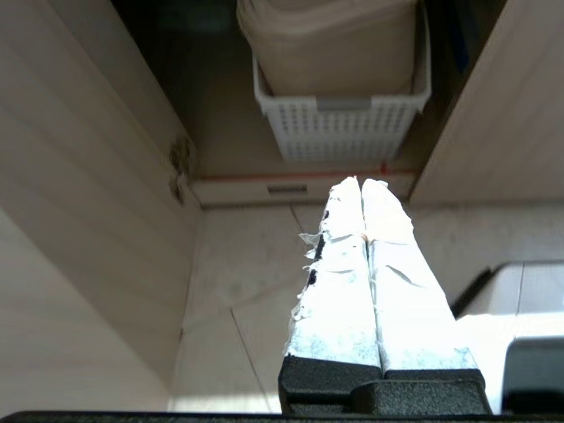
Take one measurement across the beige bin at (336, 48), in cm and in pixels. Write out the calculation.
Actual span ~ 23.2 cm
Edge pixels: (252, 48), (413, 48)
Apparent span = 413 - 252 = 161 px
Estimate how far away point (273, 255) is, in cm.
75.2
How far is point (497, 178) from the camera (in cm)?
65.9
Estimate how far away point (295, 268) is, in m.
0.744
